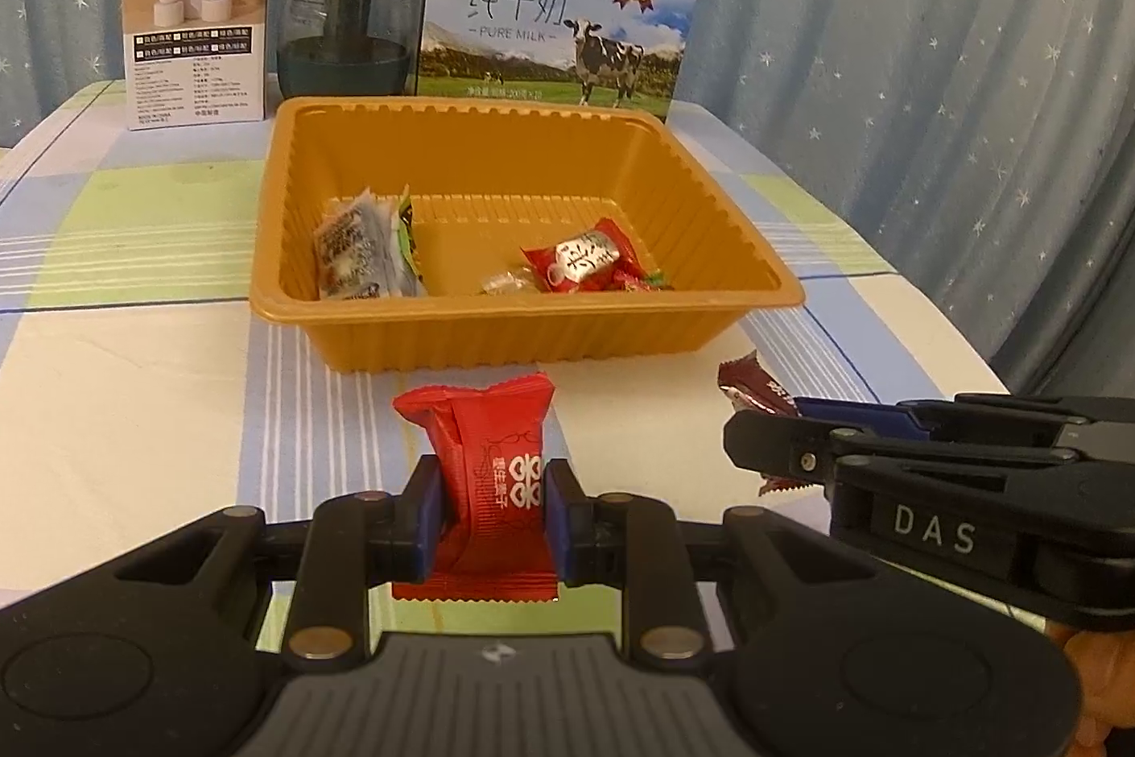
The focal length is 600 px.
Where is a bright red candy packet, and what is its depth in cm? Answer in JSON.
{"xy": [493, 460], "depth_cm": 14.8}
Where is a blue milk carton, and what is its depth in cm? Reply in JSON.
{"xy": [552, 25], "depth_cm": 52.3}
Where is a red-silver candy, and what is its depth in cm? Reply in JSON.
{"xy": [580, 258], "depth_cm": 34.7}
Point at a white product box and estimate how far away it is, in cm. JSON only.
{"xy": [197, 25], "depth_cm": 43.2}
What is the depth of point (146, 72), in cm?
44.0
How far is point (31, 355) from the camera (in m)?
0.255
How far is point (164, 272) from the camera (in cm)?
32.4
